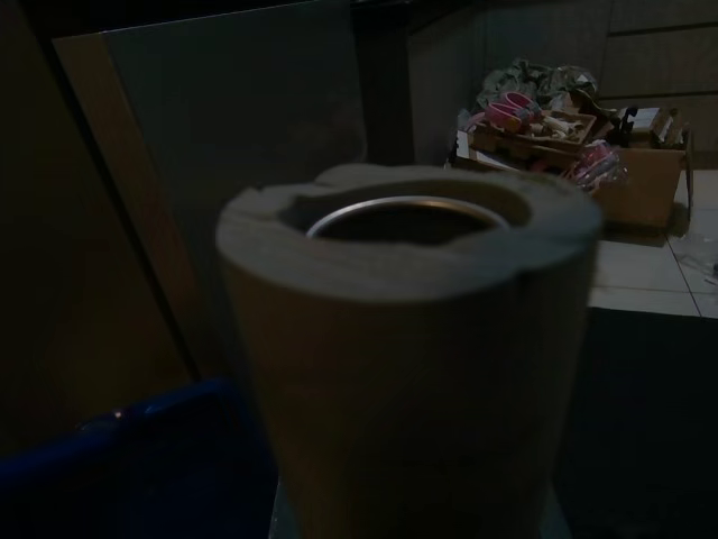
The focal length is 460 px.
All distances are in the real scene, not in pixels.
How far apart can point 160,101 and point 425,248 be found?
32.4cm

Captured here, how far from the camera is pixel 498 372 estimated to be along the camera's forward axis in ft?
0.278

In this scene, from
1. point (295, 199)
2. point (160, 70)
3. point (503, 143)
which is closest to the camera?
point (295, 199)

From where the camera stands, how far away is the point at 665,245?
1.170 m

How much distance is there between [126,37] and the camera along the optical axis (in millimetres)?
290

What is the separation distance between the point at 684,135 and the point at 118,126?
53.63 inches

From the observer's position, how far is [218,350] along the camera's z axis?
1.375 ft

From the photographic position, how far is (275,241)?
6.4 cm

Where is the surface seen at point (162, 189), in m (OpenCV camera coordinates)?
(-0.145, -0.055, 0.332)

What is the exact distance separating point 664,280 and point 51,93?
121.6cm

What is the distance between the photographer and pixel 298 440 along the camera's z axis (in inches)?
2.81

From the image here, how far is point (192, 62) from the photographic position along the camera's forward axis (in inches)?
13.70

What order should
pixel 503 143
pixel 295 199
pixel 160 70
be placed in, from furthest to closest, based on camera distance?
pixel 503 143 → pixel 160 70 → pixel 295 199

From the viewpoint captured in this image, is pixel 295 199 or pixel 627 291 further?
pixel 627 291

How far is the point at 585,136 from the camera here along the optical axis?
3.397 feet

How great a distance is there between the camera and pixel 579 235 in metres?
0.065

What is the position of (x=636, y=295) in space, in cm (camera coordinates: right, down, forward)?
(63.9, 7.3, 104.3)

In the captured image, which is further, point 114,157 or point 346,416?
point 114,157

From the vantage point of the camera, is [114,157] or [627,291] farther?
[627,291]

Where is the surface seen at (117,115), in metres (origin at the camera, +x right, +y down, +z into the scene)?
(-0.162, -0.100, 0.302)

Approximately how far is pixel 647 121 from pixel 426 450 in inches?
54.42

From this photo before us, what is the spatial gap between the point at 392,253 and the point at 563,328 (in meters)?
0.034
